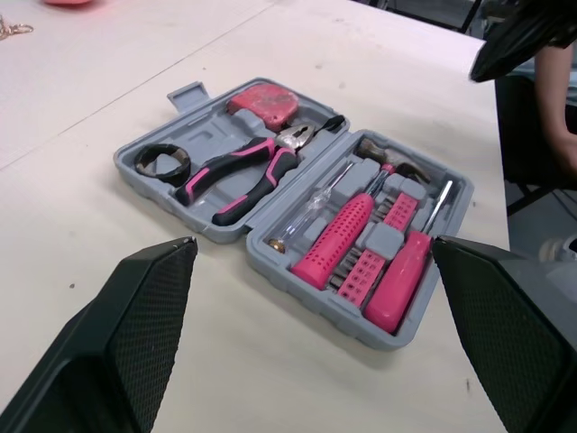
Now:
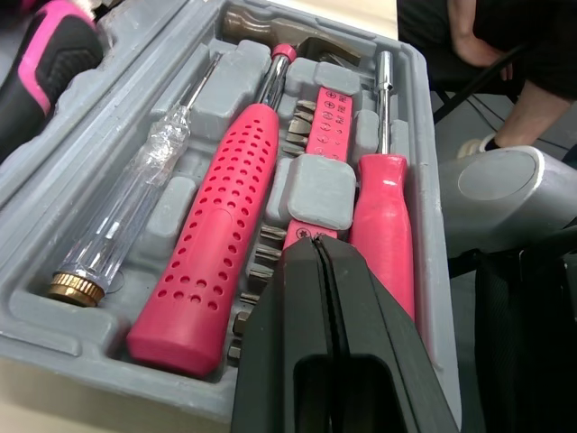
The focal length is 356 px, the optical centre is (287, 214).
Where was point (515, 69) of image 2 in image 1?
out of view
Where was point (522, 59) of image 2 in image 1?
out of view
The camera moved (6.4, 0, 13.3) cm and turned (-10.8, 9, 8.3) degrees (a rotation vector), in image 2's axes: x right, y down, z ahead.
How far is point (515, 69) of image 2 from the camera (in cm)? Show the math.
Match in image 1: out of view, so can't triangulate
Estimated depth ≈ 88.0 cm
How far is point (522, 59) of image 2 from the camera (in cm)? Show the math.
Match in image 1: out of view, so can't triangulate
Estimated depth ≈ 84.6 cm
